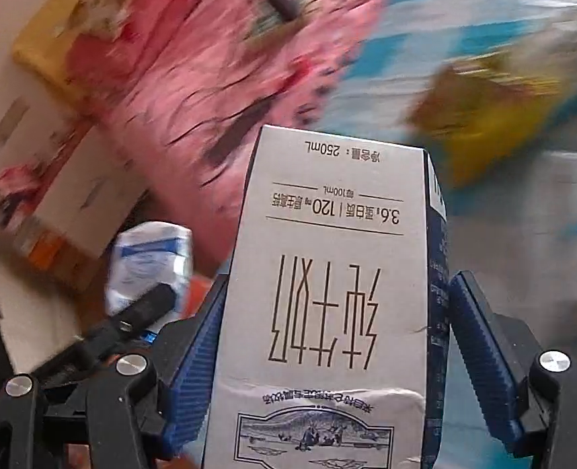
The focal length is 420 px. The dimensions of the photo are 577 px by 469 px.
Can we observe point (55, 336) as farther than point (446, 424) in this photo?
Yes

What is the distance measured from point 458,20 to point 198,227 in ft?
1.58

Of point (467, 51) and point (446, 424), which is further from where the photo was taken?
point (467, 51)

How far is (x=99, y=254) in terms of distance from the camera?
6.090 feet

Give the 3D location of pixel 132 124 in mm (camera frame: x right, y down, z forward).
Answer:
(-455, -298, 1100)

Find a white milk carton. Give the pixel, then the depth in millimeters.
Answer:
[325, 337], 98 millimeters

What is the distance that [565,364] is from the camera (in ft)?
0.22

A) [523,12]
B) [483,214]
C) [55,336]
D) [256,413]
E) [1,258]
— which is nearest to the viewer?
[256,413]

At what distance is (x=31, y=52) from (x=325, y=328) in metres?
2.16

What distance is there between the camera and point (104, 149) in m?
1.70

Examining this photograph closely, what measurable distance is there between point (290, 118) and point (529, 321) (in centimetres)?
46.0

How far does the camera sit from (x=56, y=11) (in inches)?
63.09

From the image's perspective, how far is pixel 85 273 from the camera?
1904 mm

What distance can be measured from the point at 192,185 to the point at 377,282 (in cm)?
58.3

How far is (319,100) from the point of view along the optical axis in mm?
536

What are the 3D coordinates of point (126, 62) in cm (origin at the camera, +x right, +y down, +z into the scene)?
(-64.0, -62.5, 140.7)

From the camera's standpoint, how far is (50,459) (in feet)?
0.22

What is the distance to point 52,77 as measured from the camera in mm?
1667
